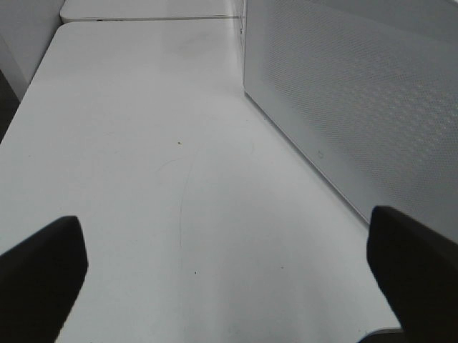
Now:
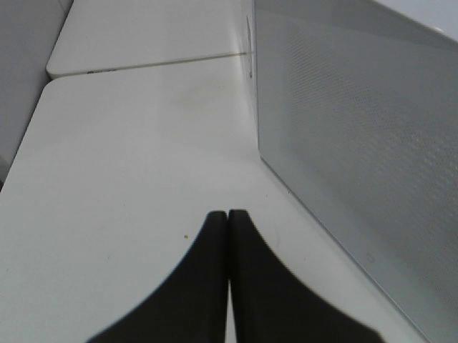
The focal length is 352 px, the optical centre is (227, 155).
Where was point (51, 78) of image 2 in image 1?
[63, 22]
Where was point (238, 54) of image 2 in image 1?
[232, 17]
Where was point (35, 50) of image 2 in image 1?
out of view
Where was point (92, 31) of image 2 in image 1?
out of view
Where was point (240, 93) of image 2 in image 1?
[231, 47]
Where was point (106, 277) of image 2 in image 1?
[113, 167]
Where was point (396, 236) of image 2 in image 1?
[338, 130]
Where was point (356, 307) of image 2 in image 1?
[307, 194]
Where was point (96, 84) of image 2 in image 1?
[104, 30]
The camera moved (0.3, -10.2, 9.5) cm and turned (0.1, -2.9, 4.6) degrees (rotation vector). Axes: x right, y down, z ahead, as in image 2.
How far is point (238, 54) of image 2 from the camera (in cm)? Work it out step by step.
Same point in image 1: (232, 17)
Lens distortion: small
Corrected for the turn = (232, 17) rotated by (-0.1, 2.9, -4.6) degrees = (239, 17)
Disparity in y = 17 − 54 = -37 px
Pixels from centre = 17 − 155 = -138 px
Depth = (focal length × move down − pixels from centre × move ahead) / disparity = (352 × (-10.2) − (-138) × 9.5) / (-37) = (-3590.4 − (-1311)) / (-37) = -2279.4 / (-37) = 61.6 cm
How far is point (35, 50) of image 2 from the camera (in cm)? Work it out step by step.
Same point in image 1: out of view, so can't triangulate
Depth by eye ≈ 61.9 cm
